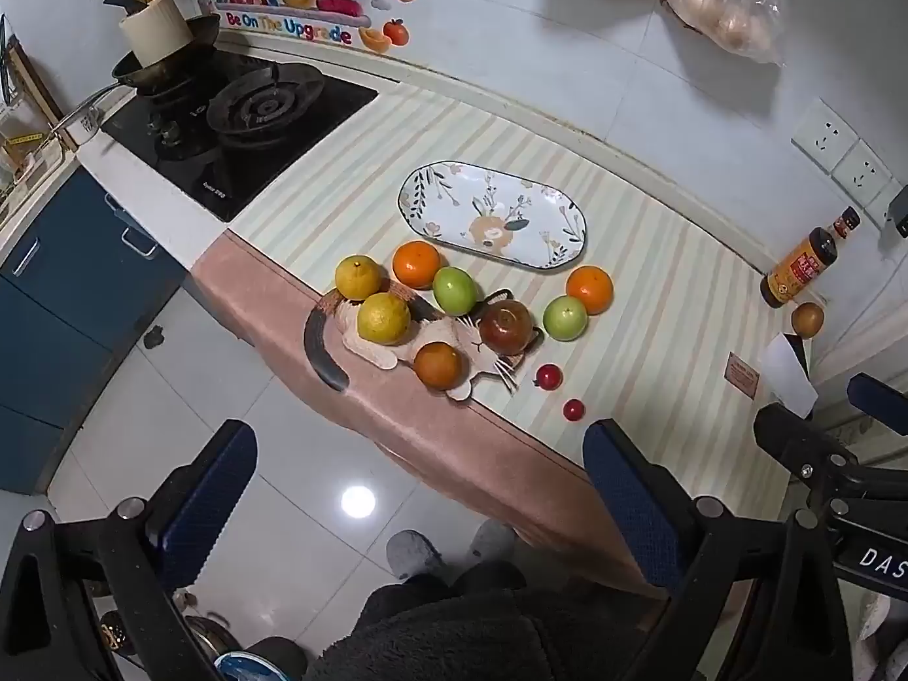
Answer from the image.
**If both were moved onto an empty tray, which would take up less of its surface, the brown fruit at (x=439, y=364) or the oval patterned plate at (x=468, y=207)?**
the brown fruit

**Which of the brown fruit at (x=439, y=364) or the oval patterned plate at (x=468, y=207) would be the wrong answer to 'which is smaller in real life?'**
the oval patterned plate

